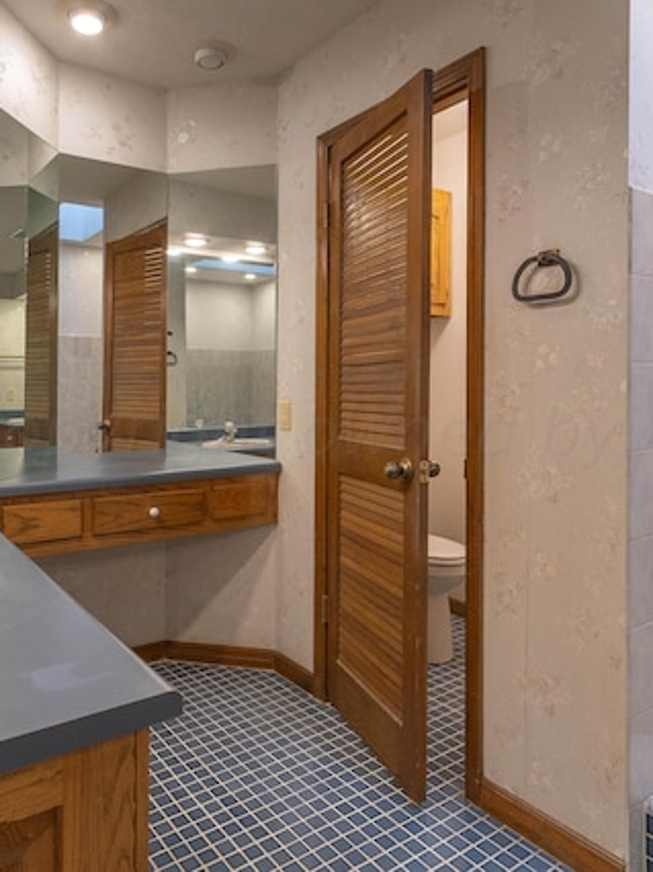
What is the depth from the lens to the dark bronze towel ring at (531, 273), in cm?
159.2
